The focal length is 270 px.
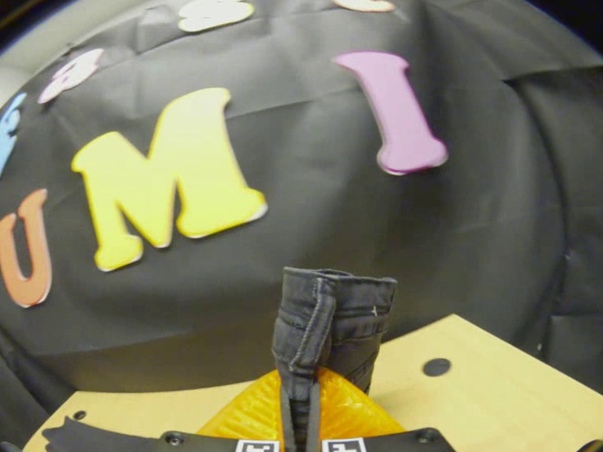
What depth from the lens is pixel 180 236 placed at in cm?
41.0

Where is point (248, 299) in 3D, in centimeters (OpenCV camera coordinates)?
(-9.0, 13.9, 41.9)

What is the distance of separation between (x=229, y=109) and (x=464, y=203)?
0.511 m

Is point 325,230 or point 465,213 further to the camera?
point 465,213

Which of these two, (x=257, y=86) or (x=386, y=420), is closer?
(x=386, y=420)

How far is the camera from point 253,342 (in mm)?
435

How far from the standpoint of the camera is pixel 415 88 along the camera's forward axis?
1.462 feet

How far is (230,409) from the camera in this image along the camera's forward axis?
0.077 metres

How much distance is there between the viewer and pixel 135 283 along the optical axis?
40.6cm

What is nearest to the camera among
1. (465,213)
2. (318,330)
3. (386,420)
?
(386,420)

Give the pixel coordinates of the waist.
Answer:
[333, 318]

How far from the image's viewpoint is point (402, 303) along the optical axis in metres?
0.482

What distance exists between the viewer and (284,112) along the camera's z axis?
16.96 inches

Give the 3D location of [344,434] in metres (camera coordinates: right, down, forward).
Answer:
(0.015, 0.078, 0.060)

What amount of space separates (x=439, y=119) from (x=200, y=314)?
0.643 meters

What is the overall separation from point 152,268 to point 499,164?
77.2 centimetres

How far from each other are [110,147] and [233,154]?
273 mm

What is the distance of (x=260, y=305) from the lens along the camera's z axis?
422 mm
